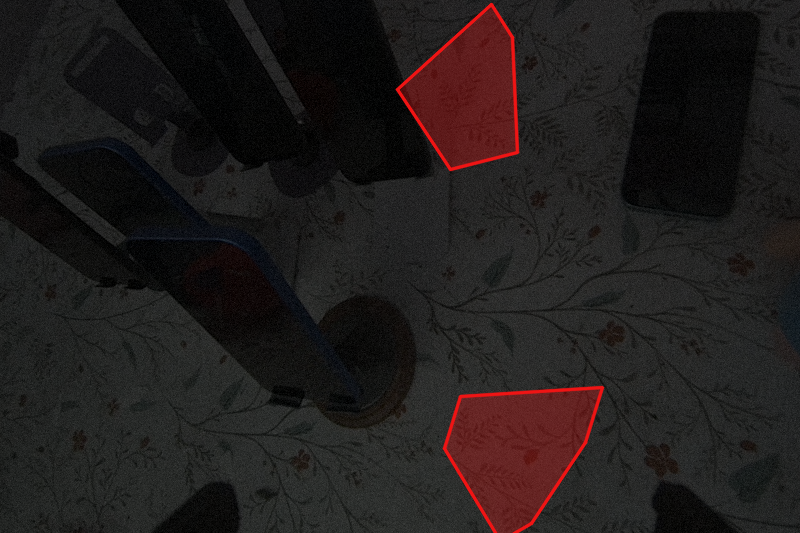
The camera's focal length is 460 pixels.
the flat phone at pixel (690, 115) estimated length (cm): 14.6
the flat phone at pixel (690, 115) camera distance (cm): 32.2
